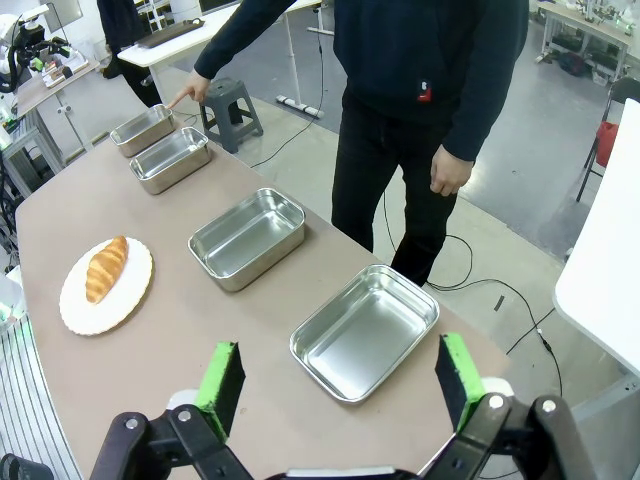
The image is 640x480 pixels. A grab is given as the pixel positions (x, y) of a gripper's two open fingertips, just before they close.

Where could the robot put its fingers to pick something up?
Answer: [[313, 308], [352, 321]]

